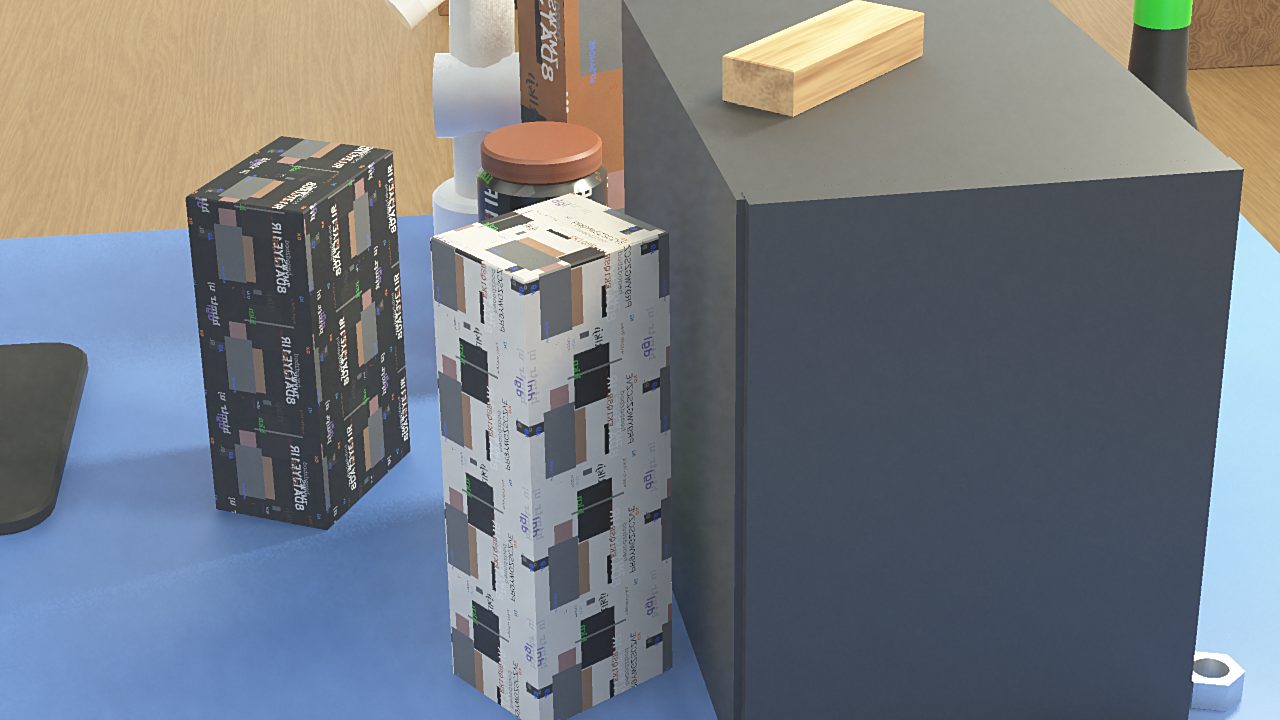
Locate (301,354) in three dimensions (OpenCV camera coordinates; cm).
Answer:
(-16.6, -0.3, 115.9)

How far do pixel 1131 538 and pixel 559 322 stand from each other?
0.835 feet

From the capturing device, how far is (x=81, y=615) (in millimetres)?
1126

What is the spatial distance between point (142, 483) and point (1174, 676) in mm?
547

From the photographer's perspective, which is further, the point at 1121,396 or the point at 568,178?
the point at 568,178

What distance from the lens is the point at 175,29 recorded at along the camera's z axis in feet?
14.94

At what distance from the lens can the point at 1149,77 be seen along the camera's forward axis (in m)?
1.25

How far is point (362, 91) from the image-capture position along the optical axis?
4200 millimetres

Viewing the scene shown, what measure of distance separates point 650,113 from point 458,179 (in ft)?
1.48

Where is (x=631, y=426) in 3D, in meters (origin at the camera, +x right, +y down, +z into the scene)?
(-0.004, 0.028, 1.008)

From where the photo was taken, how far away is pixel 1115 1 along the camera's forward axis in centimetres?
464.9

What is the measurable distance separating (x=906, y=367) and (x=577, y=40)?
469 mm

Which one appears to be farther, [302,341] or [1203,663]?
[302,341]

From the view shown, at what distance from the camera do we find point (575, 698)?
40.90 inches

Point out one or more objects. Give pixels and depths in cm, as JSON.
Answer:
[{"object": "box", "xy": [300, 328], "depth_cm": 115.3}, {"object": "block", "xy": [822, 57], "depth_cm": 99.2}]

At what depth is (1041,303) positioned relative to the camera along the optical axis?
932 mm

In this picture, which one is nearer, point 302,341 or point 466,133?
point 302,341

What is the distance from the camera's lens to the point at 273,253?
3.742 ft
